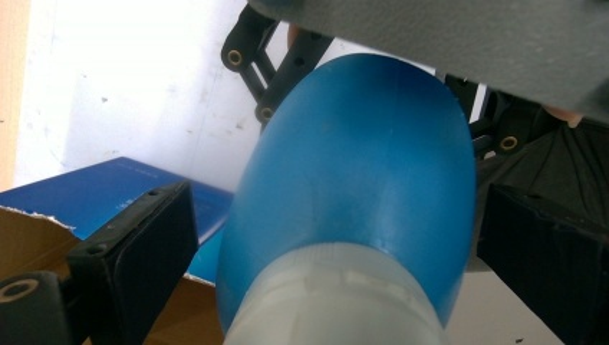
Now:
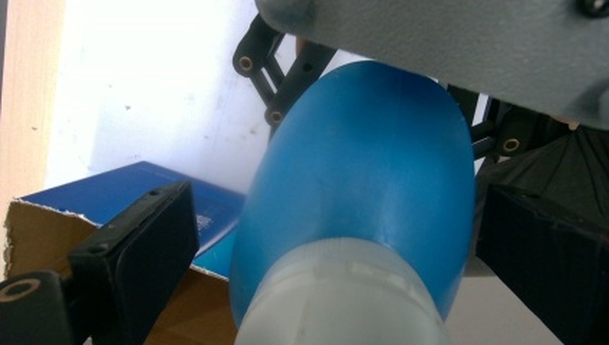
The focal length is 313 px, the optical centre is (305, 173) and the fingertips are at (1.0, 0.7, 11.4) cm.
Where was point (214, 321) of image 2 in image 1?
[200, 325]
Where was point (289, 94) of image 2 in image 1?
[280, 89]
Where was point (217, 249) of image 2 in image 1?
[202, 252]
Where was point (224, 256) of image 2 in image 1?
[210, 260]
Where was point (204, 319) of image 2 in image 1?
[189, 324]
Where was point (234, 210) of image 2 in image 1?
[221, 209]
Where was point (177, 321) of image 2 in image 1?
[160, 326]
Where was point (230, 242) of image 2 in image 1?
[216, 244]
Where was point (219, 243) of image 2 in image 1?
[204, 245]
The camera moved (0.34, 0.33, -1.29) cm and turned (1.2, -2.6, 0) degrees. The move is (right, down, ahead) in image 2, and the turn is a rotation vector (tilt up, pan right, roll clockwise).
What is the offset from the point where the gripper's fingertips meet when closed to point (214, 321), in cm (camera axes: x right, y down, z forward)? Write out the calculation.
Match in image 1: (200, 325)
Lens distortion: small
Corrected for the turn = (200, 325) rotated by (-1.2, 2.6, 0) degrees = (215, 331)
Shift in y = 331 − 321 = 10 px
Pixels from centre = 331 − 173 = 158 px
Depth = (focal length × move down − pixels from centre × move ahead) / shift = (313 × 0.33 − 158 × (-1.29)) / 10 = (103.29 − (-203.82)) / 10 = 307.11 / 10 = 30.7 cm
Right of the camera ≈ -8.9 cm
Down from the camera ≈ 14.7 cm
From the fingertips = (right, down, depth) − fingertips = (-8.9, 14.7, 30.7) − (1.0, 0.7, 11.4) = (-9.9, 14.0, 19.3) cm
If I closed now, would that point be between the fingertips? no
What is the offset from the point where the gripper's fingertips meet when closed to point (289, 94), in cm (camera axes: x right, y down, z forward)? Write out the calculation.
Match in image 1: (280, 89)
Lens distortion: small
Corrected for the turn = (280, 89) rotated by (-1.2, 2.6, 0) degrees = (294, 96)
Shift in x = 294 − 289 = 5 px, too small to triangulate
Depth ≈ 15.8 cm
Right of the camera = (x − centre x) × depth / focal length = (289 − 305) × 15.8 / 313 = -0.8 cm
Down from the camera = (y − centre y) × depth / focal length = (94 − 173) × 15.8 / 313 = -4.0 cm
From the fingertips = (right, down, depth) − fingertips = (-0.8, -4.0, 15.8) − (1.0, 0.7, 11.4) = (-1.8, -4.7, 4.4) cm
If I closed now, would that point be between the fingertips? no
